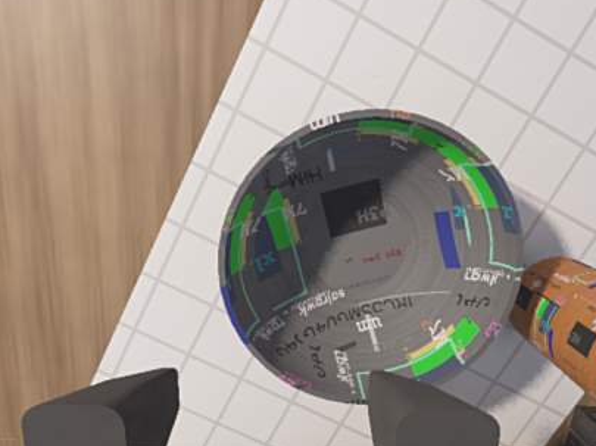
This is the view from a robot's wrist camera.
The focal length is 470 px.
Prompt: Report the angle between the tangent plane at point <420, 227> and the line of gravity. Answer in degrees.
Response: 58°

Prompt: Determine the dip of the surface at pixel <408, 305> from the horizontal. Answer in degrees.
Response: 38°

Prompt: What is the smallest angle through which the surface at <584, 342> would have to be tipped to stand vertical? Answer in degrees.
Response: 0°

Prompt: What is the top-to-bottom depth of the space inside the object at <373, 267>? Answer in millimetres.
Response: 50 millimeters

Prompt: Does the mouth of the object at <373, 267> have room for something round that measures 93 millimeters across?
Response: yes

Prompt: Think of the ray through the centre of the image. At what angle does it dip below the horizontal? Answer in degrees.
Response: 80°

